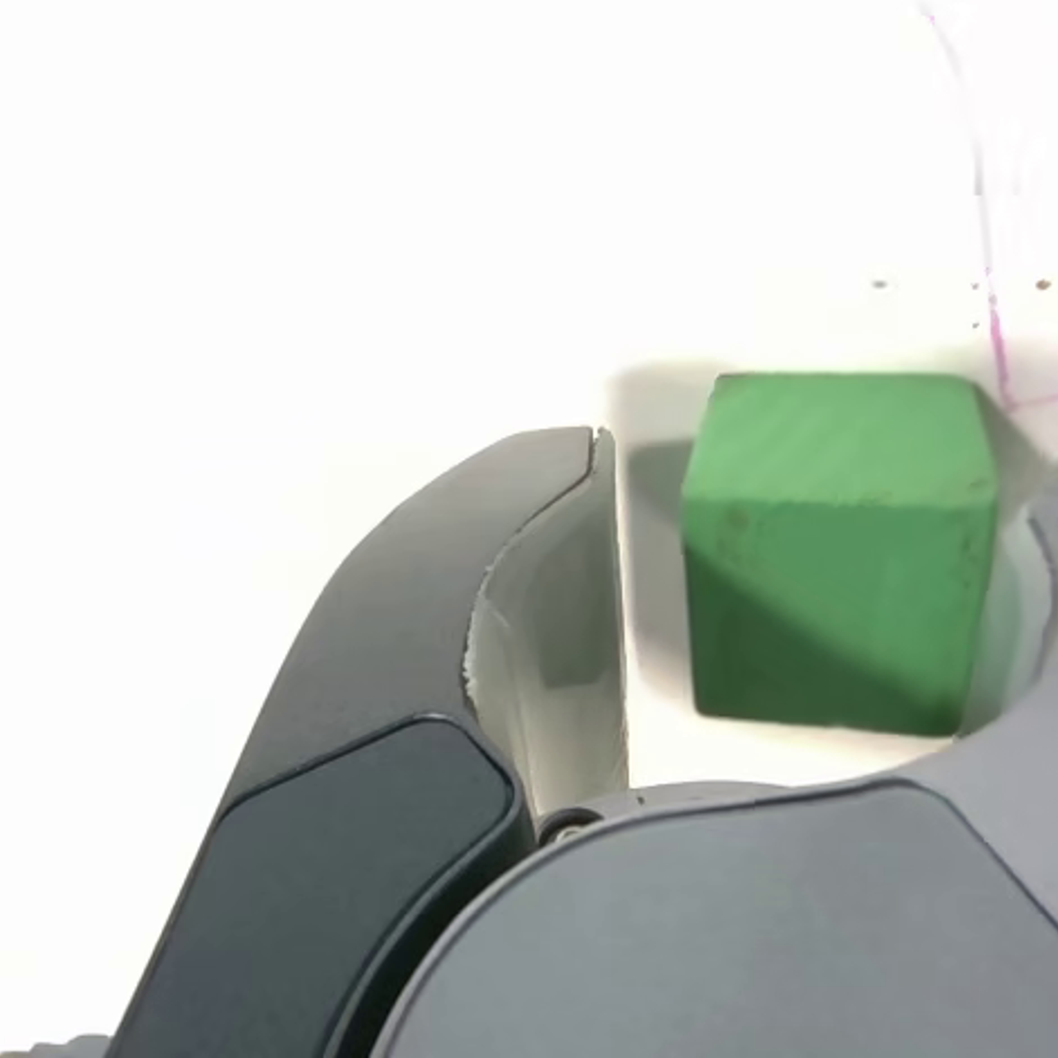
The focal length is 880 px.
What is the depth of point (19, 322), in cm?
17.9
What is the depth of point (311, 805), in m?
0.069
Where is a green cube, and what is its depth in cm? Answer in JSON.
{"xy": [843, 542], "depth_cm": 11.3}
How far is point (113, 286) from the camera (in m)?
0.168
